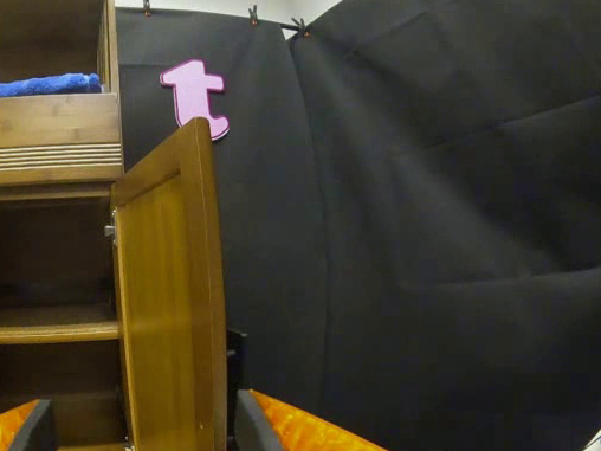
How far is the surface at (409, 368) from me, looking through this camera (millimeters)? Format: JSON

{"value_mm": 883}

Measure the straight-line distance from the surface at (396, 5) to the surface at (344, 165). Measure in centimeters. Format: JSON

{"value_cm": 61.4}

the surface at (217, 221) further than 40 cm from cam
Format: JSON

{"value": false}

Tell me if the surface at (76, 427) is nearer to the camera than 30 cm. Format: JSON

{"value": false}

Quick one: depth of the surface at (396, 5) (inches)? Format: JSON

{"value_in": 38.6}

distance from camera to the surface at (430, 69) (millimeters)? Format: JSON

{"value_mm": 921}

